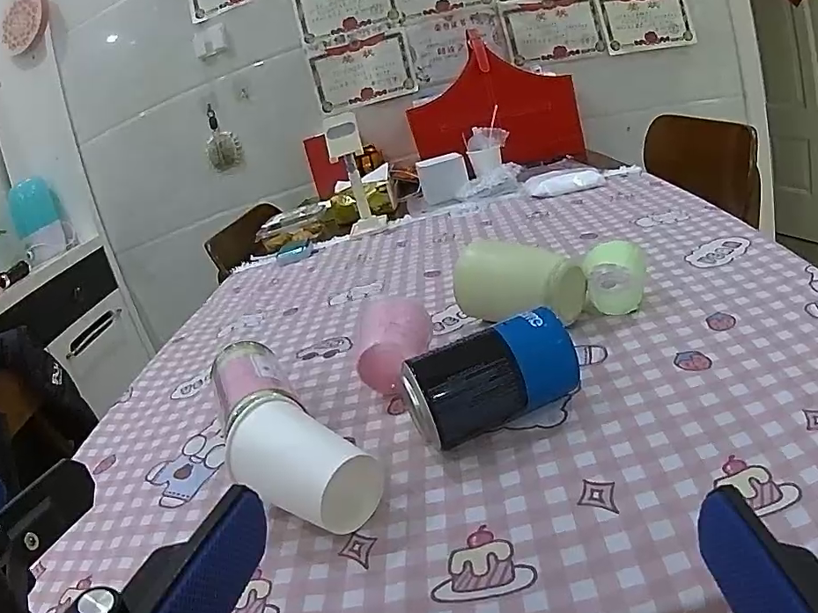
### Need to know how long the black-and-blue can is before moving on. Answer in cm. Reply in plain English.
11.7 centimetres, roughly.

### Tell me how wide the pale green cup near (615, 268) is. Answer in cm. Reply in plain English.
It's about 5.3 centimetres across.

### Ignore everything else; how wide is the black-and-blue can? Answer in cm. Reply in plain English.
Approximately 6.2 centimetres.

### Could you estimate how far the black-and-blue can is from the camera? Answer in cm. Reply in plain English.
The camera is 34.8 centimetres from the black-and-blue can.

### Between the white paper cup near (283, 455) and the pink cup near (395, 327), which is at greater depth? Reply in plain English.
Farther: the pink cup

